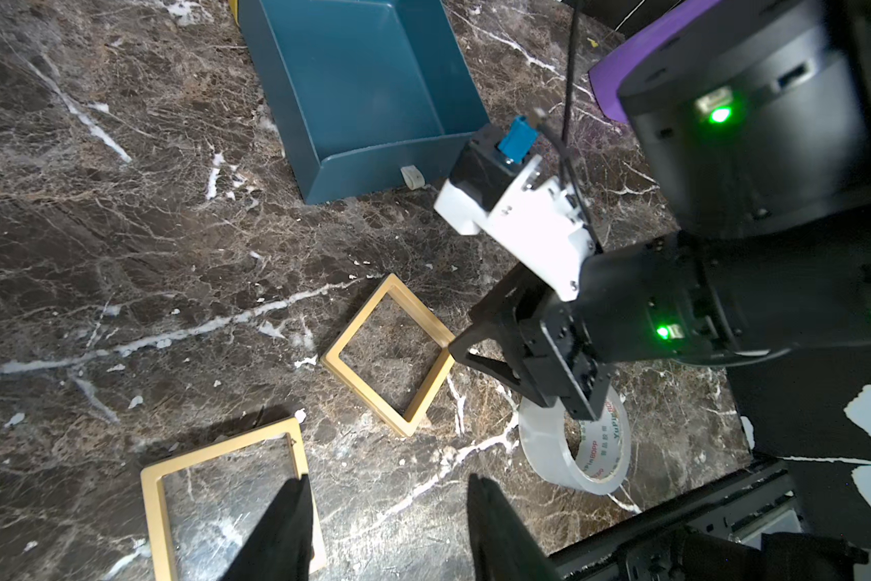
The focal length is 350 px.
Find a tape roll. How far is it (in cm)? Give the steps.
Location: (595, 472)
Edge pixels: (524, 451), (630, 438)
Apparent size = sqrt((630 - 524)**2 + (451 - 438)**2) = 107 px
Actual size ~ 10.2 cm
Distance = focal length * actual size / apparent size = 350 * 10.2 / 107 = 33.4 cm
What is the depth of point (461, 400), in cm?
31.1
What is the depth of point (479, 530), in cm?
8.2
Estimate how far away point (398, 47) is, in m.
0.383
